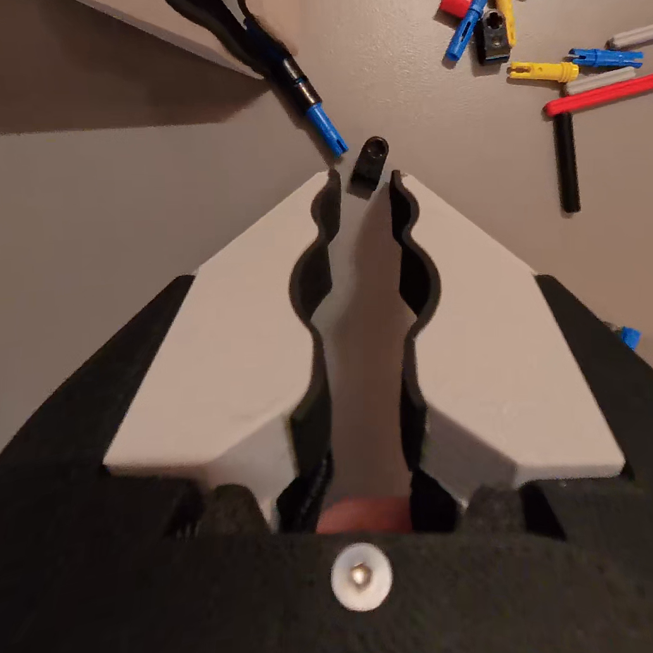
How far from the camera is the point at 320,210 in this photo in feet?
0.376

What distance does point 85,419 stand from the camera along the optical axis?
7.5 cm

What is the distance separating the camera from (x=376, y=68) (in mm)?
143

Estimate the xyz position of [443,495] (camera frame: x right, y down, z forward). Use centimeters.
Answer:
(3.7, 4.8, 16.7)

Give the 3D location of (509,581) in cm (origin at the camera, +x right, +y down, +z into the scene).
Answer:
(1.8, 2.3, 5.4)

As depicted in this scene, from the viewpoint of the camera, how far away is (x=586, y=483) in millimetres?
65

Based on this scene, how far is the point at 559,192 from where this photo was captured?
15.2 centimetres

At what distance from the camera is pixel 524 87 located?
0.474ft

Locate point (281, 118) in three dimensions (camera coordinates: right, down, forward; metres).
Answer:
(-0.013, -0.064, 0.146)

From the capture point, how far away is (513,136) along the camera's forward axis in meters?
0.148

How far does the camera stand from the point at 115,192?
0.149m

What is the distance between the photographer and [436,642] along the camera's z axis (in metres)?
0.051
